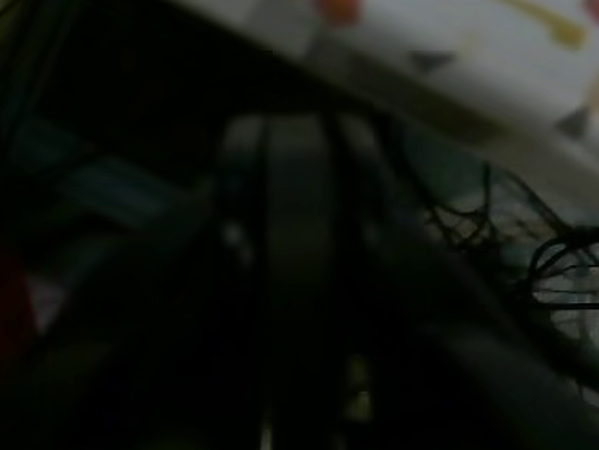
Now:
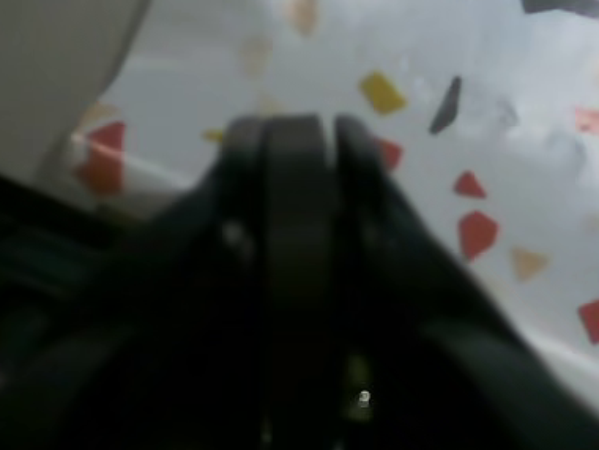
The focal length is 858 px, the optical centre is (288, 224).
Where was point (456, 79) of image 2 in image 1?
out of view
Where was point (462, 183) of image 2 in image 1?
out of view
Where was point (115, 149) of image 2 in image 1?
out of view
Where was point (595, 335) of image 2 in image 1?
out of view
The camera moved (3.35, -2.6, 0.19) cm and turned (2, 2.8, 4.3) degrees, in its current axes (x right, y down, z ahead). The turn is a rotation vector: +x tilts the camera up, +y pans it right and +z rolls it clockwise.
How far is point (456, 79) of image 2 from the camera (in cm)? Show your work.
Same point in image 1: out of view, so can't triangulate
Depth ≈ 17.8 cm
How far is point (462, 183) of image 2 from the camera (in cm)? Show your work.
Same point in image 1: out of view, so can't triangulate
Depth ≈ 17.3 cm
